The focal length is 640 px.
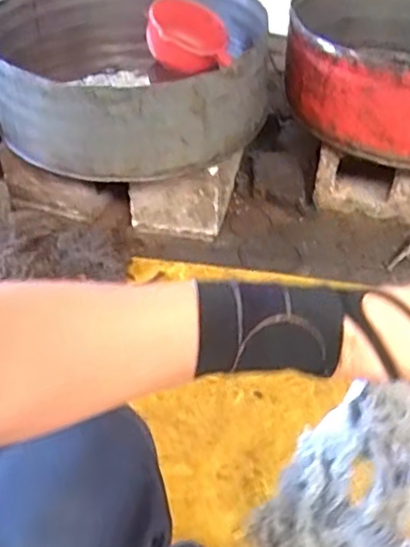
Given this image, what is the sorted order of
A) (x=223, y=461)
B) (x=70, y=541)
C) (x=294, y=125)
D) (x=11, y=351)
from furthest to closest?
(x=294, y=125), (x=223, y=461), (x=70, y=541), (x=11, y=351)

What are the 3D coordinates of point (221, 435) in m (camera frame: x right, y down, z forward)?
(0.026, 0.246, 1.011)

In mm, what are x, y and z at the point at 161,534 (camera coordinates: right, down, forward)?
(-32, 191, 496)

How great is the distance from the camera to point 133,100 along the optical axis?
3.338 feet

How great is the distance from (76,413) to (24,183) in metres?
1.026

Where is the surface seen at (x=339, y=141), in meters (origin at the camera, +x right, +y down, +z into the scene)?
(0.254, -0.251, 1.177)

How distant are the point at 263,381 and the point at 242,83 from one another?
0.520 m

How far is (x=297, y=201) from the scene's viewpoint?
1.304 meters

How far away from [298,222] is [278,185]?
0.089m

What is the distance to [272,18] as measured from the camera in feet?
6.363

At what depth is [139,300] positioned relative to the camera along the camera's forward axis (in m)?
0.344

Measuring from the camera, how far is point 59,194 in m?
1.275

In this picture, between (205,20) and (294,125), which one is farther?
(294,125)

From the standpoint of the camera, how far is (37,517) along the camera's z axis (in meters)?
0.421

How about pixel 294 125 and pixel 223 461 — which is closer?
pixel 223 461

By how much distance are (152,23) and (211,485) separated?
0.871 metres

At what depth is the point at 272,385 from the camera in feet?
3.489

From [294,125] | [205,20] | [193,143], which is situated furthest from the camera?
[294,125]

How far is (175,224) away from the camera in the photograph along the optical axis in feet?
4.173

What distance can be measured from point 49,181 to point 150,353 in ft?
3.255

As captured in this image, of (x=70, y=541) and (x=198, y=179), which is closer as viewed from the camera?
(x=70, y=541)

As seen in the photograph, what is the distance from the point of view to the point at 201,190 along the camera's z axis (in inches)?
46.84

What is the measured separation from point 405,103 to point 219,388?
22.87 inches
